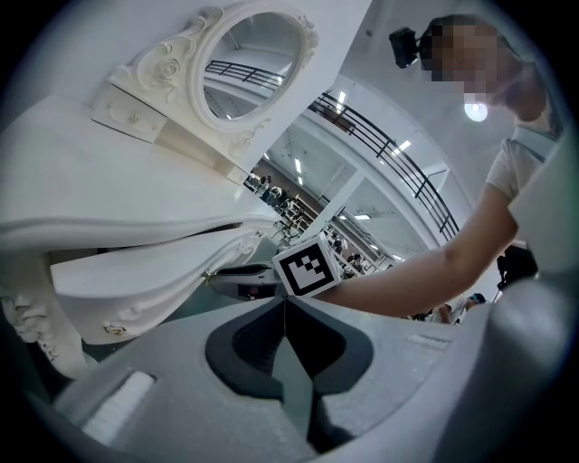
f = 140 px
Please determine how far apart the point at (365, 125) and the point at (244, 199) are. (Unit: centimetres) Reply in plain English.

The point at (365, 125) and the point at (244, 199) sit about 374.9 cm from each other.

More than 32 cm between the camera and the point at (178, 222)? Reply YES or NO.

NO.

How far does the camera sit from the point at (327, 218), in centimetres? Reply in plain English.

From the viewpoint of this photo, the point at (327, 218) is 270.0 cm away.

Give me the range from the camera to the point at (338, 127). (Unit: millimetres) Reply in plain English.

From where the picture was taken, the point at (338, 127) is about 2666 mm away.

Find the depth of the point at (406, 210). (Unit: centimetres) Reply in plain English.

Seen from the camera, the point at (406, 210) lies at a depth of 245.8 cm.

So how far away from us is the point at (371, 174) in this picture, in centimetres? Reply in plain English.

Seen from the camera, the point at (371, 174) lies at a depth of 247.2 cm.

